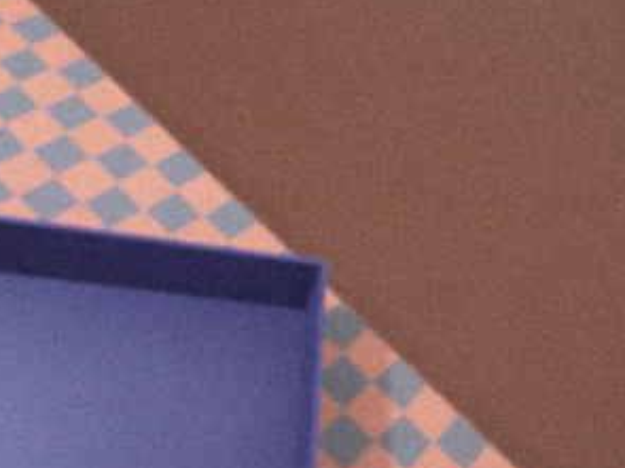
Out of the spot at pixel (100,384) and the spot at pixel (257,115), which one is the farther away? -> The spot at pixel (257,115), by depth.
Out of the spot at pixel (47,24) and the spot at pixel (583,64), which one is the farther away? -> The spot at pixel (583,64), by depth.
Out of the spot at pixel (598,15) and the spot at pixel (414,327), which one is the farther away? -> The spot at pixel (598,15), by depth.
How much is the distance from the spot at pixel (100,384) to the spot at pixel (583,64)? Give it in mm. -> roughly 1850 millimetres
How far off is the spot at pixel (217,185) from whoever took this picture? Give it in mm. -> It's 380 millimetres away.
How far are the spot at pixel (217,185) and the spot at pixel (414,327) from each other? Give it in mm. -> Around 887 millimetres, point to point.
